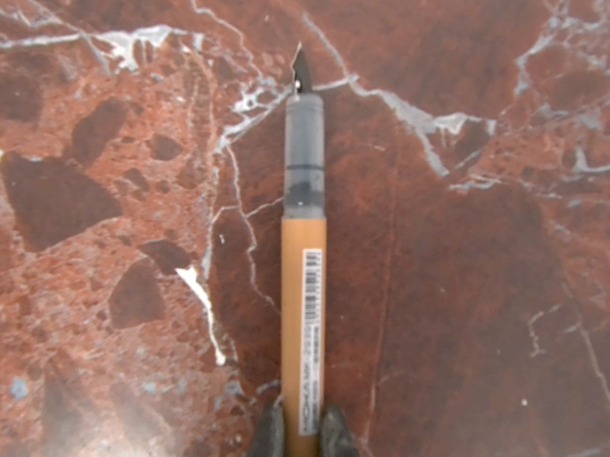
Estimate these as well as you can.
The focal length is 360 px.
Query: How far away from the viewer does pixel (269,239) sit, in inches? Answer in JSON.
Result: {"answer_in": 4.0}
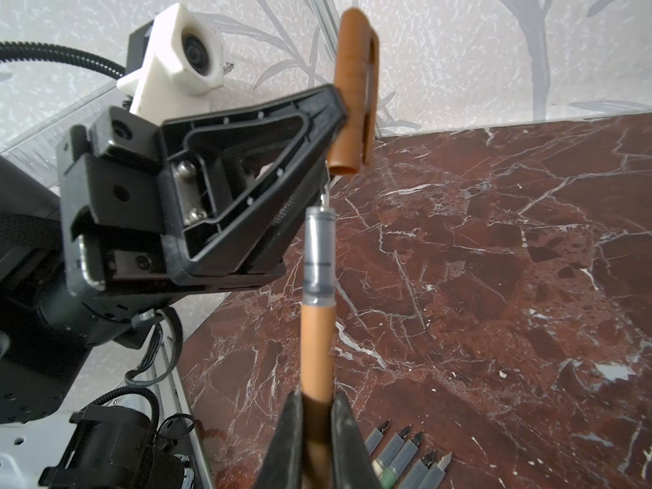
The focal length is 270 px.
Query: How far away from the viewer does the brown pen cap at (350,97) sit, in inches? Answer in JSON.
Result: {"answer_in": 4.1}
